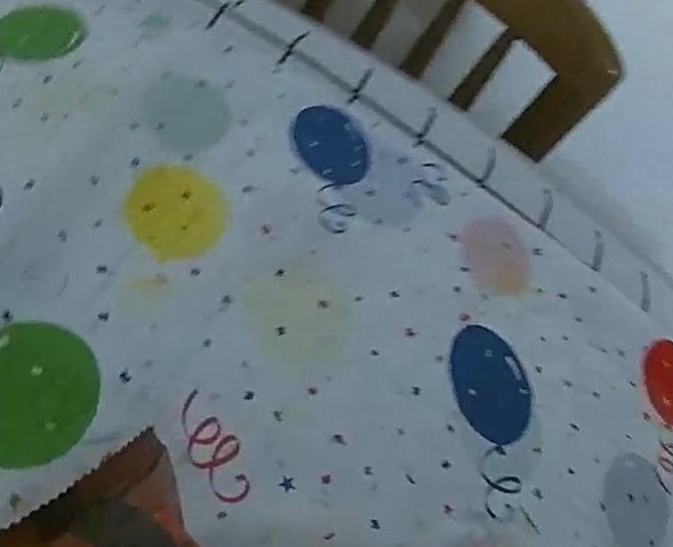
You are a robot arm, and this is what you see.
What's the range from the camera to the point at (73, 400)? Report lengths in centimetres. 20.7cm
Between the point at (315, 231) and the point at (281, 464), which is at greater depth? the point at (315, 231)
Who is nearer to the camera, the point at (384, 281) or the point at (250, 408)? the point at (250, 408)
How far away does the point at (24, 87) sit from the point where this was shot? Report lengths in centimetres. 27.0cm
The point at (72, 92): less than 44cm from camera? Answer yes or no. yes
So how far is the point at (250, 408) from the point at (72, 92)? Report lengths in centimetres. 14.7cm
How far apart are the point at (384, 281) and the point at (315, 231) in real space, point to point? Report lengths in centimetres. 3.3cm
